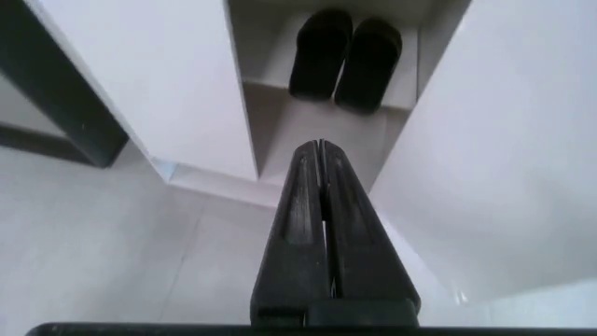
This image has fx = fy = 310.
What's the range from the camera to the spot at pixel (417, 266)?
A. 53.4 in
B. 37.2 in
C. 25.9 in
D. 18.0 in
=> C
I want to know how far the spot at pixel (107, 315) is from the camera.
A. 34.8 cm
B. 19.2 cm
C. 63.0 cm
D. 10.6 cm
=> C
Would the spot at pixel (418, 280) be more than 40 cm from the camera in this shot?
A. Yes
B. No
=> A
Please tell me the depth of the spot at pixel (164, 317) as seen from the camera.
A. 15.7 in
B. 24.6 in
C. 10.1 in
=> B
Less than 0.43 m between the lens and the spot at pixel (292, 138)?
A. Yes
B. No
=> B
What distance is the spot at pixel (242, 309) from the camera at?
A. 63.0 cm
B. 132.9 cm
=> A
